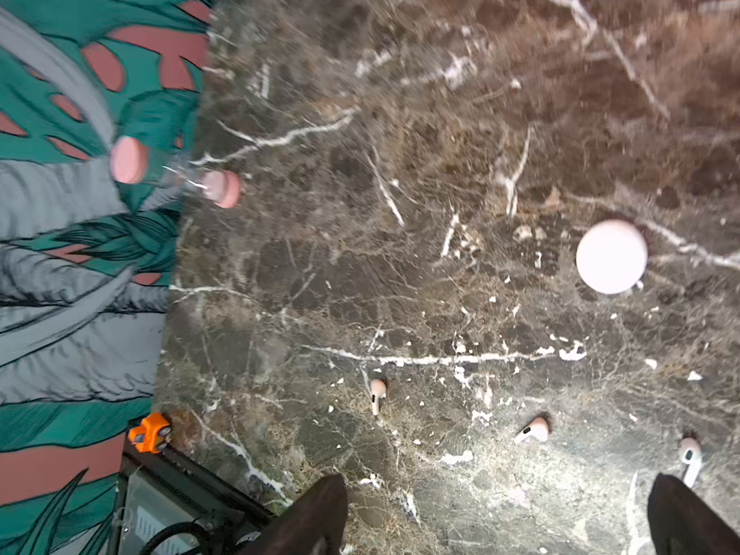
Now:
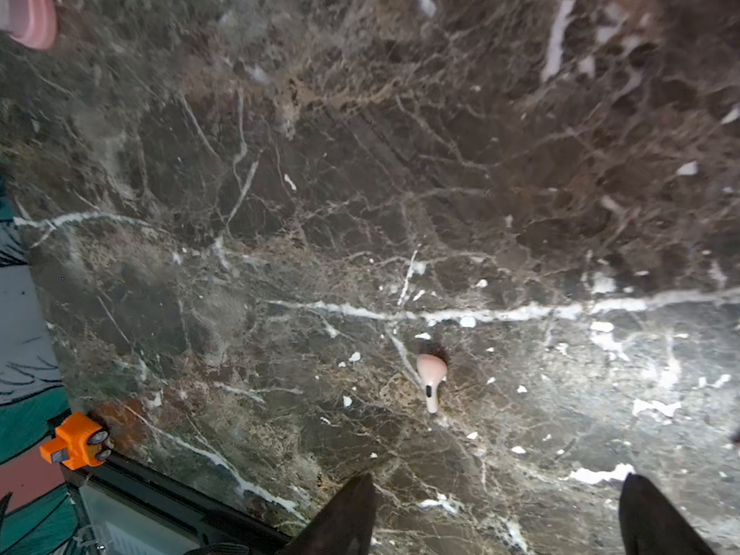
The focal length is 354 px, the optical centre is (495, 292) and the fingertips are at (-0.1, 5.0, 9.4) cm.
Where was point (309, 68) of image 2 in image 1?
[348, 236]
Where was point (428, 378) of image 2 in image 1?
[375, 392]
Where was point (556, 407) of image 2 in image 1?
[437, 414]
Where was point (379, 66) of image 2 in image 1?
[378, 241]
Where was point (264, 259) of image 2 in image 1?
[305, 322]
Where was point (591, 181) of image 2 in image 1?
[457, 300]
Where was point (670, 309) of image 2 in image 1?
[487, 362]
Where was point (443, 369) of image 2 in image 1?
[384, 389]
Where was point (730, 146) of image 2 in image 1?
[507, 292]
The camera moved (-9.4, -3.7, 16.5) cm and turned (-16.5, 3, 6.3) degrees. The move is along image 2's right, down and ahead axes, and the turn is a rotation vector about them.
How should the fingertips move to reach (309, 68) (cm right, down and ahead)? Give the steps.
Same point in image 1: (348, 236)
Lens distortion: small
Corrected for the turn = (348, 236) rotated by (16.5, -3, -6.3) degrees = (300, 141)
Disparity in y = 141 − 68 = 73 px
Pixels from centre = 141 − 292 = -151 px
Depth = (focal length × move down − pixels from centre × move ahead) / disparity = (354 × (-3.7) − (-151) × 16.5) / 73 = (-1309.8 − (-2491.5)) / 73 = 1181.7 / 73 = 16.2 cm
Right of the camera ≈ -8.5 cm
Down from the camera ≈ -9.6 cm
From the fingertips = (right, down, depth) − fingertips = (-8.5, -9.6, 16.2) − (-0.1, 5.0, 9.4) = (-8.4, -14.6, 6.8) cm
Between the fingers? no
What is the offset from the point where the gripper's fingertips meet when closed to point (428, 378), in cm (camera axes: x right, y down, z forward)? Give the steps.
Same point in image 1: (375, 392)
Lens distortion: small, but non-square pixels can throw off triangulation
Depth by eye ≈ 18.4 cm
Right of the camera ≈ -3.5 cm
Down from the camera ≈ 4.2 cm
From the fingertips = (right, down, depth) − fingertips = (-3.5, 4.2, 18.4) − (-0.1, 5.0, 9.4) = (-3.4, -0.8, 9.0) cm
Between the fingers? no
